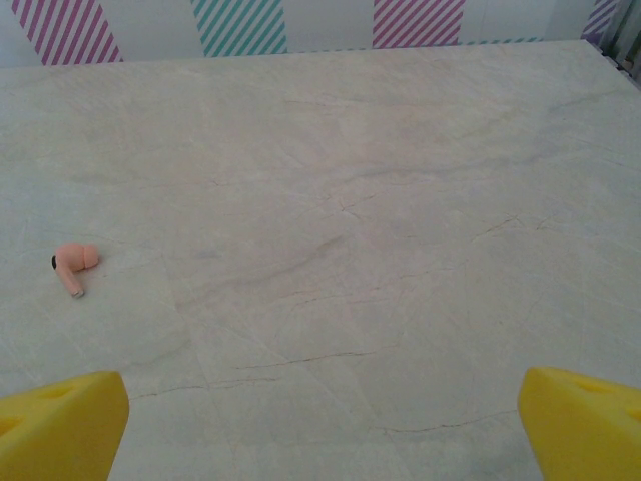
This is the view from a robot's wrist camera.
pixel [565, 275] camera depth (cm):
20
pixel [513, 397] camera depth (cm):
16
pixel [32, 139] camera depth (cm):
31
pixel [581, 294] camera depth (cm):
19
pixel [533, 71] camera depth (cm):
34
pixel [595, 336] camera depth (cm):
18
